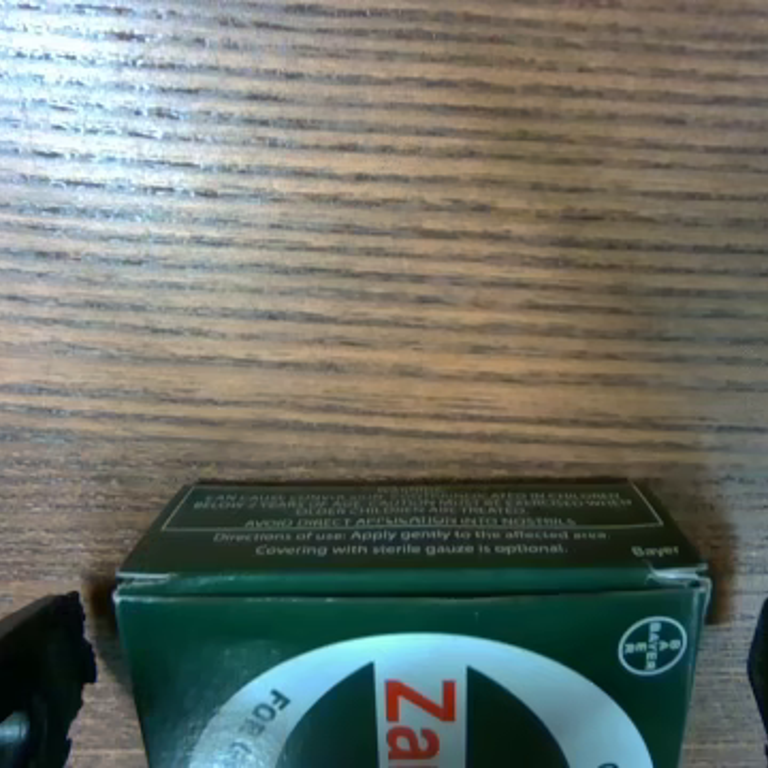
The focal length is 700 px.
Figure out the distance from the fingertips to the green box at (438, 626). 2.4 centimetres in a straight line.
